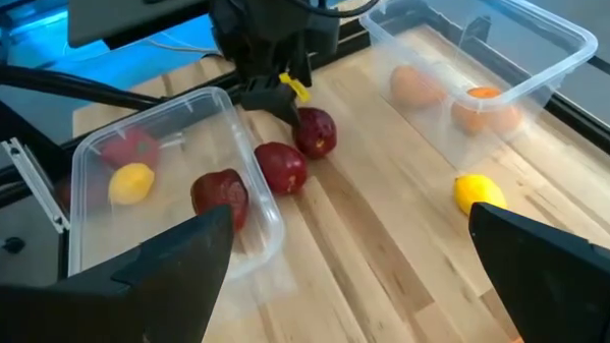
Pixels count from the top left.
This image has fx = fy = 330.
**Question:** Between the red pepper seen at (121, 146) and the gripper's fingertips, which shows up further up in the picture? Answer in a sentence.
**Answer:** The red pepper seen at (121, 146) is further up in the picture.

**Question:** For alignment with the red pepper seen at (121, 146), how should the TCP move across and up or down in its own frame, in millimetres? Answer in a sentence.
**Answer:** To line the gripper up with the red pepper seen at (121, 146) in its own frame, it should move 280 mm left and 76 mm down.

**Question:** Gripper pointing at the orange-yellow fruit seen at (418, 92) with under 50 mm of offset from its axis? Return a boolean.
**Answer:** false

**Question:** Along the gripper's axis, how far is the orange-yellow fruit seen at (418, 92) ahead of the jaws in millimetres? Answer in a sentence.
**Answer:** Along the gripper's pointing direction, the orange-yellow fruit seen at (418, 92) lies ahead of the fingertips by 359 mm.

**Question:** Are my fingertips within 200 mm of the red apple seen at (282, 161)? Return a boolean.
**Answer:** false

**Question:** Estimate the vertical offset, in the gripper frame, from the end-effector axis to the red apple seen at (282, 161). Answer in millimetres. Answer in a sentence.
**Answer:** The TCP, moving up or down in gripper coordinates to center on the red apple seen at (282, 161), needs to go 105 mm down.

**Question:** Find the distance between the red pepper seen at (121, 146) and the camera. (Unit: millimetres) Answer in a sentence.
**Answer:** From the viewpoint of this photo, the red pepper seen at (121, 146) is 426 mm away.

